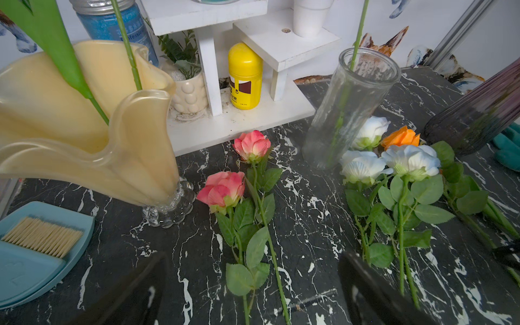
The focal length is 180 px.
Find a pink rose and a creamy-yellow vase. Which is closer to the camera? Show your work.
Pink rose: pixel (221, 194), depth ~ 29.6 cm
Creamy-yellow vase: pixel (58, 142), depth ~ 11.3 cm
Compare the depths: 11.3 < 29.6
Answer: creamy-yellow vase
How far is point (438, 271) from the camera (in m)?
0.286
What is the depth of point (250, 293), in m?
0.263
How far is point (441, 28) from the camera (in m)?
0.544
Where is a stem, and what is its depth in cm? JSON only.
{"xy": [132, 62], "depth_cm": 17.1}
